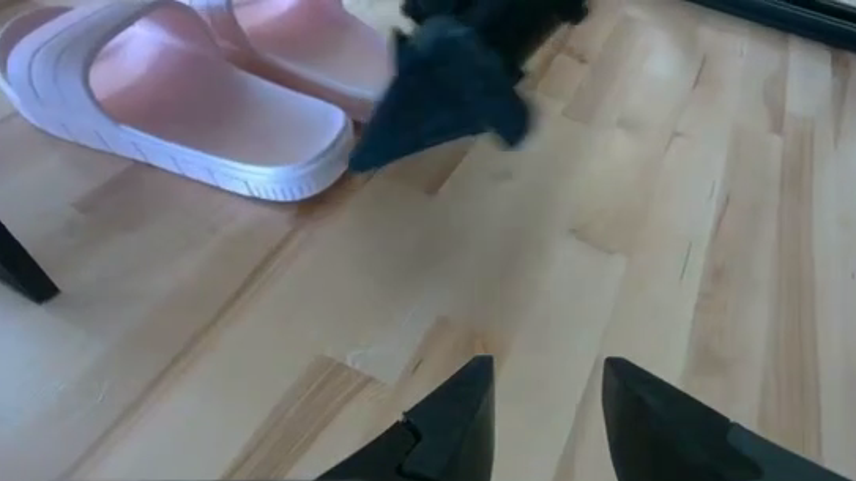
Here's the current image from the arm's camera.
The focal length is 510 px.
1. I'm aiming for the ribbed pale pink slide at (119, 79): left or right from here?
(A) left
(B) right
(A) left
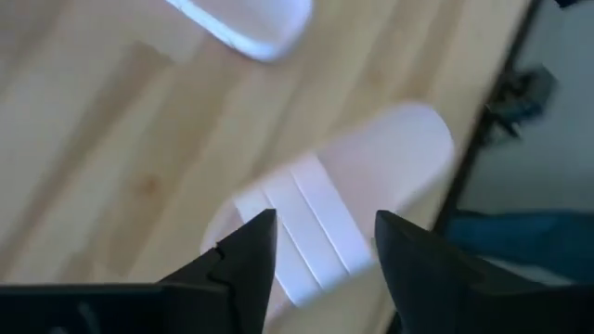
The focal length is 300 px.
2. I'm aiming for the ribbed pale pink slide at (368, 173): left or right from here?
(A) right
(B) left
(A) right
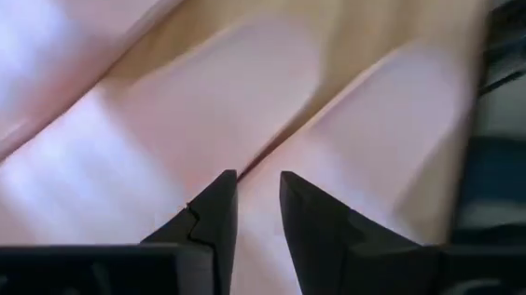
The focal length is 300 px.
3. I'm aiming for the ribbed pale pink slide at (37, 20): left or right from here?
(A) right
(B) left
(B) left
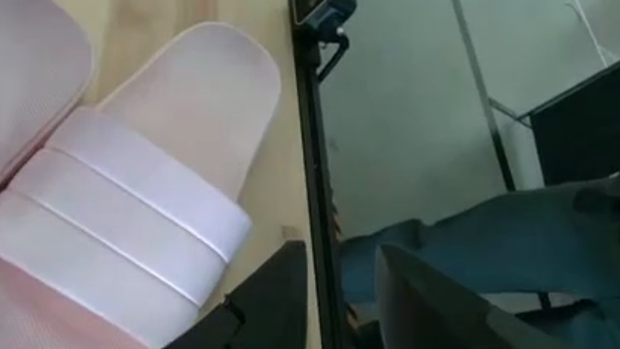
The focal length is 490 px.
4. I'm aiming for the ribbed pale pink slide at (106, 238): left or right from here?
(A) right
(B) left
(B) left
